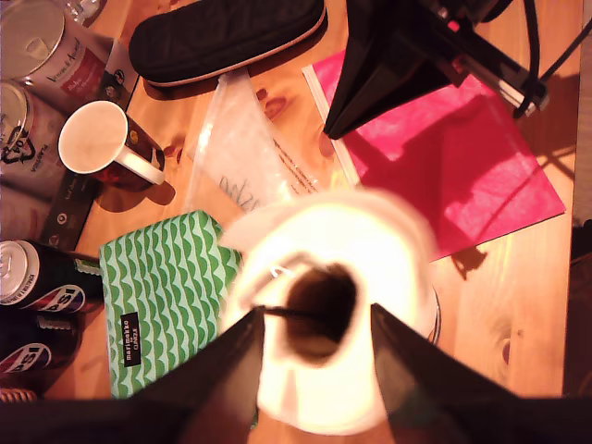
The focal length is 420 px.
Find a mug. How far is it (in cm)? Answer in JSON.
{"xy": [104, 145], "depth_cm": 43.6}
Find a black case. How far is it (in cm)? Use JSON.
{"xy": [204, 39], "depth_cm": 47.9}
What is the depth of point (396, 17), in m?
0.239
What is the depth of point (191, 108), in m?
0.514
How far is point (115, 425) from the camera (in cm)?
5.6
